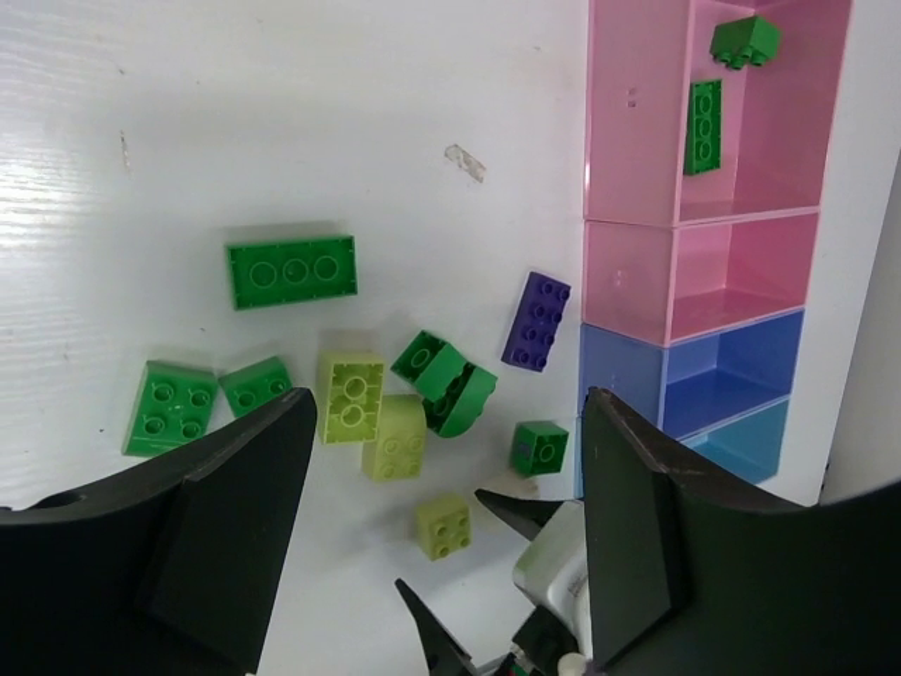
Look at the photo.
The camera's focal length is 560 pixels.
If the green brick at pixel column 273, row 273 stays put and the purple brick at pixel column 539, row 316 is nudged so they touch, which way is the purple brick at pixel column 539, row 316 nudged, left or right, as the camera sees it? left
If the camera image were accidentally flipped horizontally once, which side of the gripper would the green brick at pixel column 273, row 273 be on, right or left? right
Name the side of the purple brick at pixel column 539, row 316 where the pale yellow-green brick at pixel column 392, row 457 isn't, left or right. right
